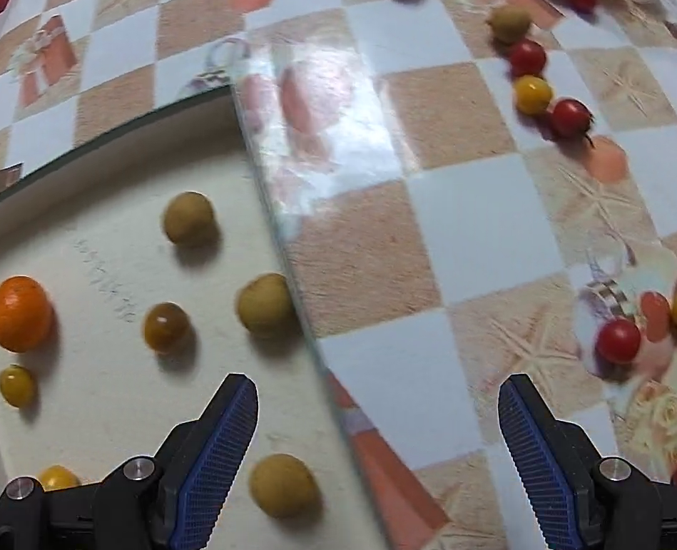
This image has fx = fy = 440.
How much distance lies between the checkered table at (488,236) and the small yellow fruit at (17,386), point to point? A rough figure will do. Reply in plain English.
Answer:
I'd say 0.25 m.
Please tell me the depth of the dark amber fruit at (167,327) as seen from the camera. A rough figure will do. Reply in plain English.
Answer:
Depth: 0.18 m.
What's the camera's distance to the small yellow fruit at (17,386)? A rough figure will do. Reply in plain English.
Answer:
0.18 m from the camera.
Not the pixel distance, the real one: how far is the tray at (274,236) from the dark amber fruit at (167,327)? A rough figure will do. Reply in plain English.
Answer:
About 0.06 m, straight-line.
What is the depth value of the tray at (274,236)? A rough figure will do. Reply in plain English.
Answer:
That's 0.20 m.
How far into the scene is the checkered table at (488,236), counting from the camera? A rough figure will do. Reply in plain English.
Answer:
0.20 m, roughly.
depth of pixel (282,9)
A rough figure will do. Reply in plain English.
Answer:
That's 0.25 m.
